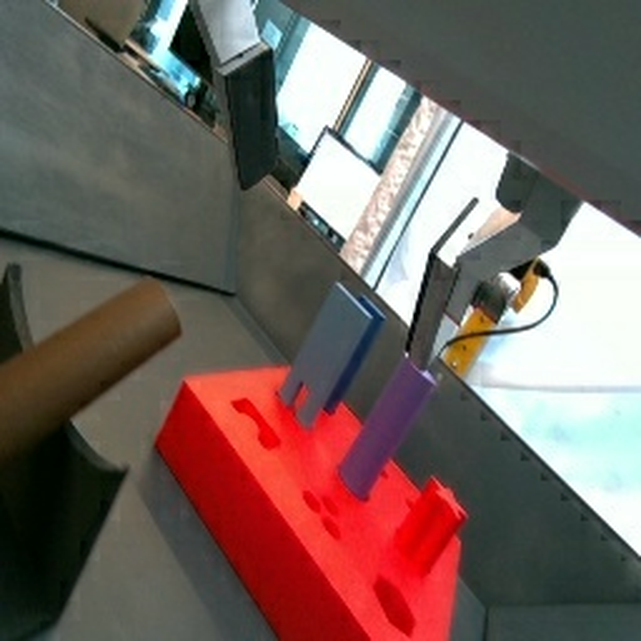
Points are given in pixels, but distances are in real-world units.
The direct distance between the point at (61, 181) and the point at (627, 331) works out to 72.9 cm.
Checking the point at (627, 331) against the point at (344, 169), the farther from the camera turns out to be the point at (344, 169).
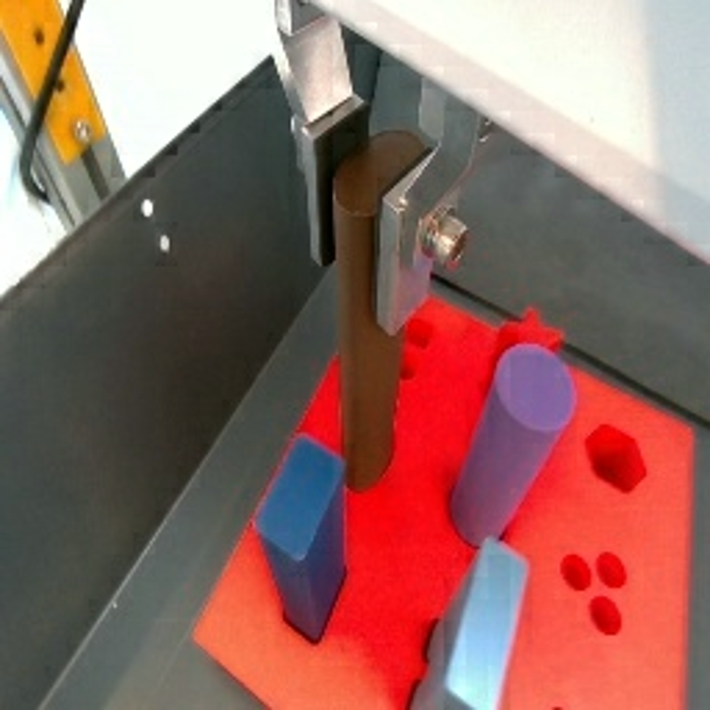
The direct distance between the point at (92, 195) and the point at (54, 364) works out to 9.9 cm.
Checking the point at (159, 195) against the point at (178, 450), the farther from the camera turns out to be the point at (178, 450).
